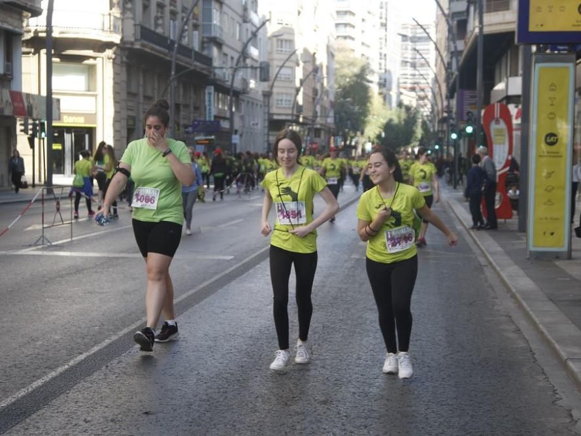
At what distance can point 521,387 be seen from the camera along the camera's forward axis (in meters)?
6.42

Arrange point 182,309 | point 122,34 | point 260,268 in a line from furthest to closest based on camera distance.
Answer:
point 122,34 → point 260,268 → point 182,309

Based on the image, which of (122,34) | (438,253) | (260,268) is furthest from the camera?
(122,34)

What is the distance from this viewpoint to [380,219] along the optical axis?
6.55m

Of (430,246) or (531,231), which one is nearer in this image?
(531,231)

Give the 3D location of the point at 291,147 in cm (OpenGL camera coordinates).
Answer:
(0, 49, -689)

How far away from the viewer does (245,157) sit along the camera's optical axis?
41022mm

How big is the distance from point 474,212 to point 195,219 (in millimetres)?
6461

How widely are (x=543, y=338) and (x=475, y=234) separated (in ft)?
35.9

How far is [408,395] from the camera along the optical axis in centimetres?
614

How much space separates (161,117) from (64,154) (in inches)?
1648

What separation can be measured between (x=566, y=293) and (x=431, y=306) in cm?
147

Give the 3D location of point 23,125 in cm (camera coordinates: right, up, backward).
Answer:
(-1003, 349, -3766)

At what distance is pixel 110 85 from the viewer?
4773 centimetres

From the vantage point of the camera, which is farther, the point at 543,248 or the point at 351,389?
the point at 543,248

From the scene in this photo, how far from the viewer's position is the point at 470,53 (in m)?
51.8

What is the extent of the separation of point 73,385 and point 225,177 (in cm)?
2768

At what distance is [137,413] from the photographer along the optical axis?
5573 mm

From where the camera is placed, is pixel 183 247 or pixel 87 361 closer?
pixel 87 361

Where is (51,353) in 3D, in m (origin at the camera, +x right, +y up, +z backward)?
(-1.72, -0.97, -7.21)

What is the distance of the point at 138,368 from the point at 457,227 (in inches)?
654

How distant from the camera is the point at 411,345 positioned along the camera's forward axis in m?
7.85

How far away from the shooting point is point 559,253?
14.0m
